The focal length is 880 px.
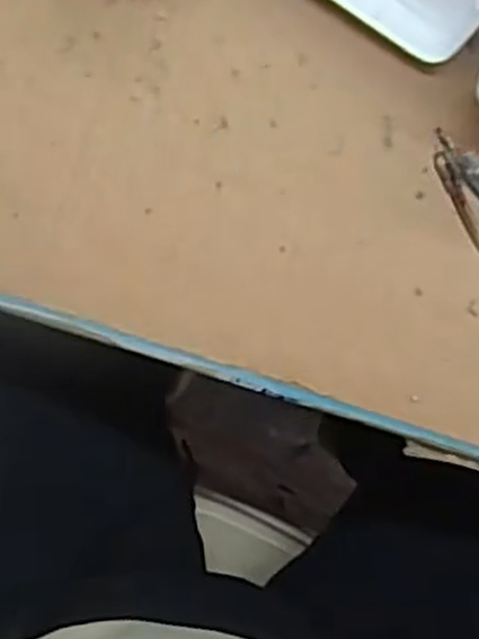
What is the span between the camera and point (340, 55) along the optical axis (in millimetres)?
389

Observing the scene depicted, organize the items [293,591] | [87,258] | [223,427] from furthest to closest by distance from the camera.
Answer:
[223,427] → [293,591] → [87,258]

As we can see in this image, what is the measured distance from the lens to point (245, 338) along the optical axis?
37.3cm

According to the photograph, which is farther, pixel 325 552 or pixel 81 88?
pixel 325 552

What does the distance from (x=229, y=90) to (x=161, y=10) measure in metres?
0.047

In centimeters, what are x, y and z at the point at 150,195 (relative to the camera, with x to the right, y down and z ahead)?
(-3.9, -5.4, 37.7)

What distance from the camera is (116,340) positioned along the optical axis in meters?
0.369

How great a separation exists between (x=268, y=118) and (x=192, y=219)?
55mm

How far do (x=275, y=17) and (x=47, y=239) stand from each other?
0.458 feet

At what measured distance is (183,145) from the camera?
38.1cm

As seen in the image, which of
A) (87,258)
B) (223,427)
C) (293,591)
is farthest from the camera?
(223,427)

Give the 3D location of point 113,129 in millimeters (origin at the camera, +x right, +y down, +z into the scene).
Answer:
(-55, -83, 379)

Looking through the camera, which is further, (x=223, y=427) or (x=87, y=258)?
(x=223, y=427)

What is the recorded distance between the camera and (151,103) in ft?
1.254

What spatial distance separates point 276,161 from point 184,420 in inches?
28.54

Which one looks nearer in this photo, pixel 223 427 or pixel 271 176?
pixel 271 176

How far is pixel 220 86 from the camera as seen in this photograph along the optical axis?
386 millimetres

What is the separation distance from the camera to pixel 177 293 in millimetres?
374

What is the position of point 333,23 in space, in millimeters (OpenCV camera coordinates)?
(40, -129, 390)

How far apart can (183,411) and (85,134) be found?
724 millimetres

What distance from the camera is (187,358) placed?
0.372 metres

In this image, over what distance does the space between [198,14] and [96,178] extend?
0.087 metres

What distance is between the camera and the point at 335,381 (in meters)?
0.373
